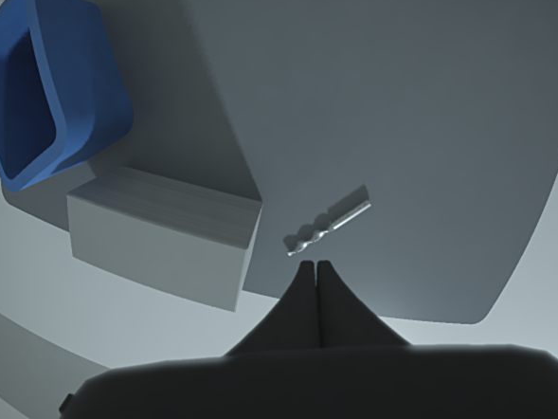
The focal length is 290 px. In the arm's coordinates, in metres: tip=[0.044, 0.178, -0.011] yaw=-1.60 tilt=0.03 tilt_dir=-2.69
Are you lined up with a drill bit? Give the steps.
Drill bit: pixel (333, 226)
Going straight down, the gripper lands at: (308, 194)
Error right in the image ≈ 0.015 m
Error up in the image ≈ -0.020 m
Image right, in the arm's axes = (cos(yaw), sin(yaw)) = (cos(-1.60), sin(-1.60)) = (-0.029, -1.000)
Image up, in the arm's axes = (-sin(yaw), cos(yaw)) = (1.000, -0.029)
Move = error right × image right + error up × image up = 0.015 × (-0.029, -1.000) + (-0.020) × (1.000, -0.029) = (-0.020, -0.014) m
New position = tip + move = (0.044, 0.178) + (-0.020, -0.014) = (0.024, 0.164) m
Distance to move = √((-0.020)² + (-0.014)²) = 0.024 m
Lined up (within 0.02 m)? 0.024 ≥ 0.02, so no
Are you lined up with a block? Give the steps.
Block: pixel (165, 234)
Going straight down, the gripper lands at: (308, 194)
Error right in the image ≈ -0.067 m
Error up in the image ≈ 0.002 m
Image right, in the arm's axes = (cos(yaw), sin(yaw)) = (cos(-1.60), sin(-1.60)) = (-0.029, -1.000)
Image up, in the arm's axes = (-sin(yaw), cos(yaw)) = (1.000, -0.029)
Move = error right × image right + error up × image up = -0.067 × (-0.029, -1.000) + 0.002 × (1.000, -0.029) = (0.004, 0.067) m
New position = tip + move = (0.044, 0.178) + (0.004, 0.067) = (0.048, 0.245) m
Distance to move = √(0.004² + 0.067²) = 0.067 m
Lined up (within 0.02 m)? 0.067 ≥ 0.02, so no
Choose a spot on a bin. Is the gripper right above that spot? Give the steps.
Bin: pixel (67, 83)
Going straight down, the gripper lands at: (308, 194)
Error right in the image ≈ -0.118 m
Error up in the image ≈ 0.077 m
Image right, in the arm's axes = (cos(yaw), sin(yaw)) = (cos(-1.60), sin(-1.60)) = (-0.029, -1.000)
Image up, in the arm's axes = (-sin(yaw), cos(yaw)) = (1.000, -0.029)
Move = error right × image right + error up × image up = -0.118 × (-0.029, -1.000) + 0.077 × (1.000, -0.029) = (0.080, 0.116) m
New position = tip + move = (0.044, 0.178) + (0.080, 0.116) = (0.124, 0.294) m
Distance to move = √(0.080² + 0.116²) = 0.141 m
Lined up (within 0.02 m)? 0.141 ≥ 0.02, so no
